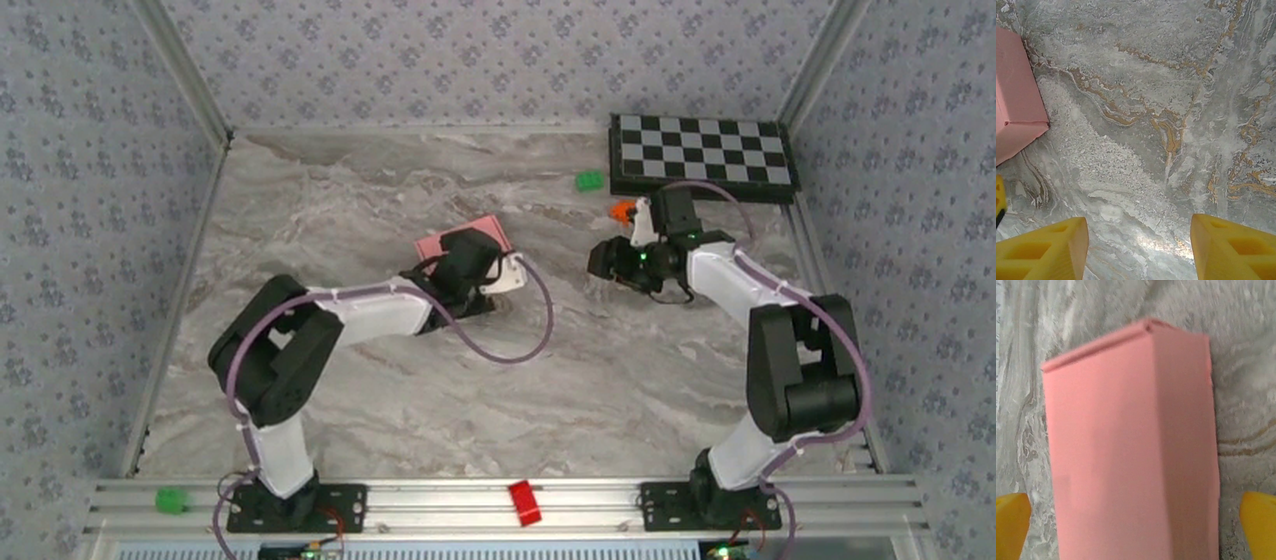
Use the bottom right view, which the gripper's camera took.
I want to know how far the point at (1197, 336) is from the camera.
I'd say 11.0 centimetres.
How far does the paper box @ (1128, 449) lie from the point of view of this shot?
10.5 centimetres from the camera.
Give me the depth of the point at (1098, 295).
About 17.7 centimetres from the camera.
Using depth, how far is the paper box @ (1128, 449) from the point at (1052, 291)?
Around 20.1 centimetres.
Please determine how far apart the point at (1098, 295) and the point at (1062, 480) are.
approx 14.1 centimetres
